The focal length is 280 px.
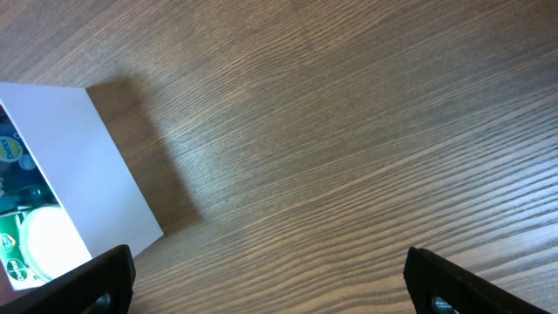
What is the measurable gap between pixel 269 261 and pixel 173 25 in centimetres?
26.6

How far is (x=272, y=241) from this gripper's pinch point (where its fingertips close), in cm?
21.6

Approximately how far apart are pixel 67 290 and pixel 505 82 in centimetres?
31.2

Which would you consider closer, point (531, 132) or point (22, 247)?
point (531, 132)

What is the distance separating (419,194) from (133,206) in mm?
291

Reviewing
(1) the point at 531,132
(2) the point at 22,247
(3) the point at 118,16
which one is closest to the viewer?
(1) the point at 531,132

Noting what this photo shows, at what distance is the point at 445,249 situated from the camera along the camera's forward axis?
0.27 meters

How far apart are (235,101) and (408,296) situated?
0.863 ft

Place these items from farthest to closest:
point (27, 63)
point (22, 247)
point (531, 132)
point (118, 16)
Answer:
point (27, 63) > point (118, 16) > point (22, 247) > point (531, 132)

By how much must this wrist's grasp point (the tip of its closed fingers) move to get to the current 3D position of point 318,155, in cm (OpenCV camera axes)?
(4.2, -3.5, 18.4)

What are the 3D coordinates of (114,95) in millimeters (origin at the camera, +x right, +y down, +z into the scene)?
(-179, -67, 311)

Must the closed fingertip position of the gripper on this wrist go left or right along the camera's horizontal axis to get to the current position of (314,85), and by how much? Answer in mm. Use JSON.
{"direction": "right", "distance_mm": 36}

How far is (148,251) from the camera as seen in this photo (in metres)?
0.34

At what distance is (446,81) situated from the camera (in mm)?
246

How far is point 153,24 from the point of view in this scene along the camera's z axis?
0.948 feet

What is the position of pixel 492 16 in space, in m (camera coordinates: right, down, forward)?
(0.178, -0.116, 0.231)

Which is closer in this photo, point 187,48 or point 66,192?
point 66,192

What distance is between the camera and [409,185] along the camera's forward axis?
0.27 meters

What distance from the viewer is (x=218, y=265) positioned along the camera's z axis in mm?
321

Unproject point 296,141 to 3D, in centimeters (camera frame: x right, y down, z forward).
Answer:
(2.0, -1.4, 28.0)

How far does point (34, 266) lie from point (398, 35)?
398 millimetres

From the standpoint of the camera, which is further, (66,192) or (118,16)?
(118,16)

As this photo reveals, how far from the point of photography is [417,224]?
271mm

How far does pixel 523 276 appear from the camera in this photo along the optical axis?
26.0cm

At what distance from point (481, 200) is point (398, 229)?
0.08 metres

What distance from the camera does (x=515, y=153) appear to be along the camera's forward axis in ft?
0.80

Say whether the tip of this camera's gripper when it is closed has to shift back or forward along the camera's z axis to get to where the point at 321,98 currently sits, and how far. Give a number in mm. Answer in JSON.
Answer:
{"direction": "forward", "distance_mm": 174}
